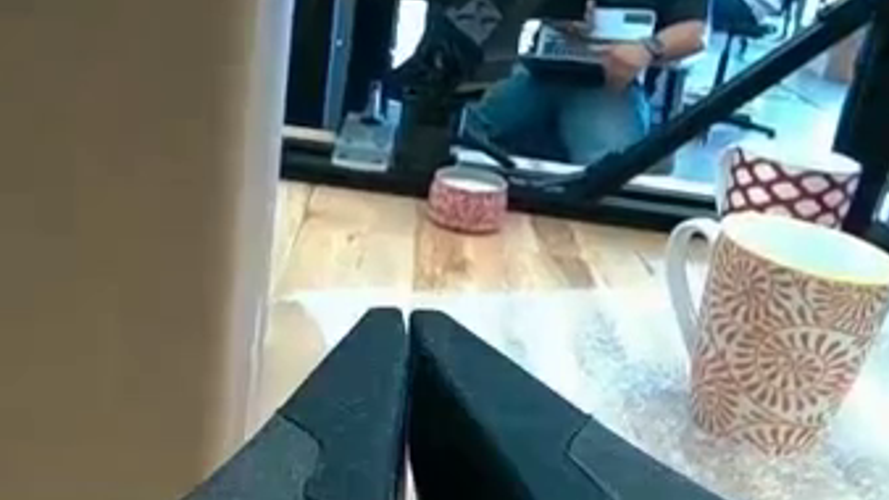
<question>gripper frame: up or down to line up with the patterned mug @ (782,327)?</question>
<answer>down</answer>
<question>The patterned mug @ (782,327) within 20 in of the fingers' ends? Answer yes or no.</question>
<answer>yes</answer>
